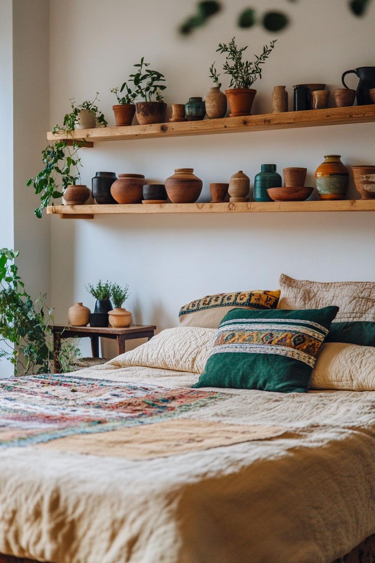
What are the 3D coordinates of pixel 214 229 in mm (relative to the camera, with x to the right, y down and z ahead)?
(146, -283, 3742)

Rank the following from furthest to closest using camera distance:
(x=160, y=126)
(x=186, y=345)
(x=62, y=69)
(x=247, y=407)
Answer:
(x=62, y=69) → (x=160, y=126) → (x=186, y=345) → (x=247, y=407)

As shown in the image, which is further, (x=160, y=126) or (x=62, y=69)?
(x=62, y=69)

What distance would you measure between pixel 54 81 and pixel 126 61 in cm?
60

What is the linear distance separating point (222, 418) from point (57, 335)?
6.81 ft

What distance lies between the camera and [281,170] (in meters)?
3.52

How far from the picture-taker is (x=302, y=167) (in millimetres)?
3457

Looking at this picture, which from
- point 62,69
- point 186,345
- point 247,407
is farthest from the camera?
point 62,69

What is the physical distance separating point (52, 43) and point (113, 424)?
3091mm

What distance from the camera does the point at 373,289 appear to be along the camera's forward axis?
301 cm

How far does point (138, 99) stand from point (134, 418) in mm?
2349

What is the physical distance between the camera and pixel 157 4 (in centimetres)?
388

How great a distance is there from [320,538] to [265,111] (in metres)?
2.43

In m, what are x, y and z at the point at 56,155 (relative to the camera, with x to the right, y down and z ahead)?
(-0.78, -0.75, 4.09)

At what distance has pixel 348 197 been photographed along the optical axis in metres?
3.33

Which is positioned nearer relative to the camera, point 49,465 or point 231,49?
point 49,465

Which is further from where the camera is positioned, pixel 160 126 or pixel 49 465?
pixel 160 126

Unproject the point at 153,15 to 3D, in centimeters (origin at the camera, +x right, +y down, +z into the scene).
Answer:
(-19, -150, 390)

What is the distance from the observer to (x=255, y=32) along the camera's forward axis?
3562mm

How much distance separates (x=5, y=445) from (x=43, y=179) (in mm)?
2554

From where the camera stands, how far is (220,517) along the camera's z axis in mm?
1405

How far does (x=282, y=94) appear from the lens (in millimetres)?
3350

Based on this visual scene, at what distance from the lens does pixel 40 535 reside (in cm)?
147
